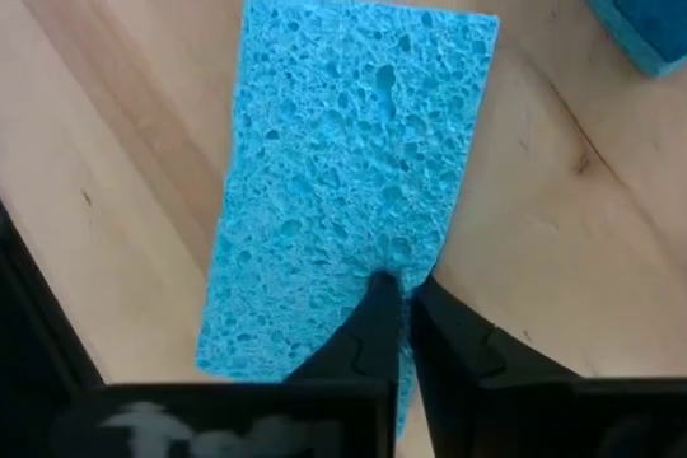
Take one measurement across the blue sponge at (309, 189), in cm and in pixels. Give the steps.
Physical size ≈ 5.9 cm
Opposite edges: (226, 178), (454, 209)
Apparent size = sqrt((454 - 226)^2 + (209 - 178)^2) = 230 px
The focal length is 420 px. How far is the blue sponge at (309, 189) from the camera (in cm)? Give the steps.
Distance = focal length * physical size / apparent size = 420 * 5.9 / 230 = 10.8 cm
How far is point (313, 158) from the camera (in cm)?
10.3
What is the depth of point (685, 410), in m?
0.034
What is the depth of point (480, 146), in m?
0.104
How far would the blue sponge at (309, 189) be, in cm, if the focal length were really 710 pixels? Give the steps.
Distance = focal length * physical size / apparent size = 710 * 5.9 / 230 = 18.2 cm
